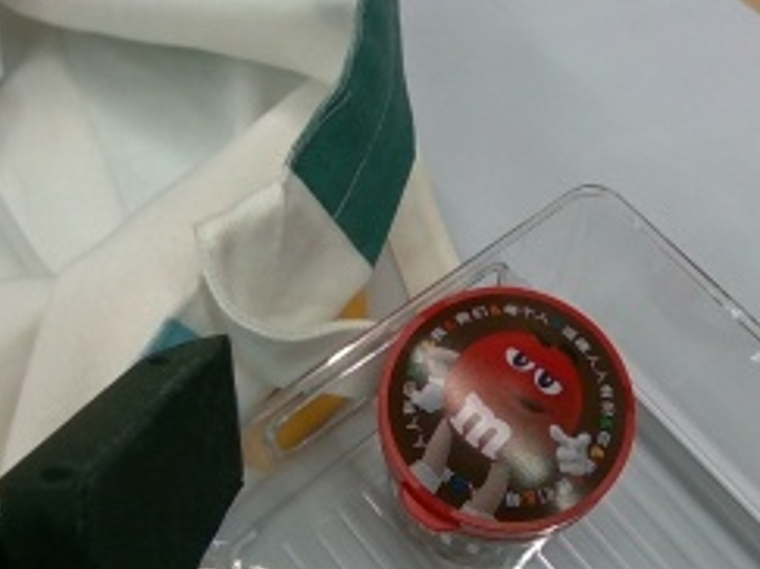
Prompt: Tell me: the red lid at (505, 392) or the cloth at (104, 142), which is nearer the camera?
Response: the red lid

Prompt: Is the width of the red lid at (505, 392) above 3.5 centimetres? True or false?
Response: true

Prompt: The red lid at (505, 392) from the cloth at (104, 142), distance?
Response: 225 millimetres

